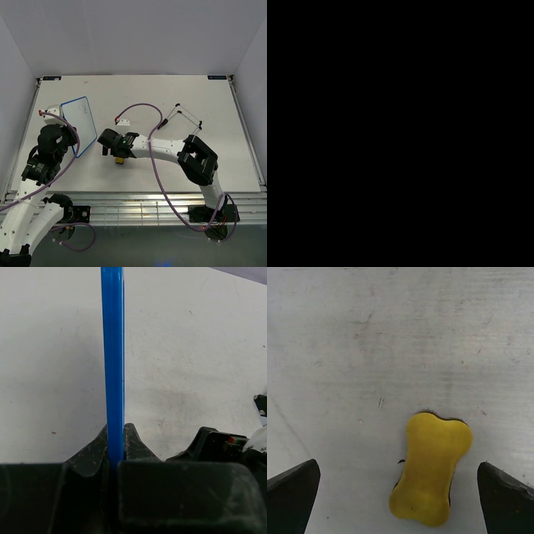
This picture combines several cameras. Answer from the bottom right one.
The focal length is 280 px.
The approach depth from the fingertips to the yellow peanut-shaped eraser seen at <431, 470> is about 11 millimetres.
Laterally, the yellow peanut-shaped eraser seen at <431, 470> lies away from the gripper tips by 19 millimetres to the right.
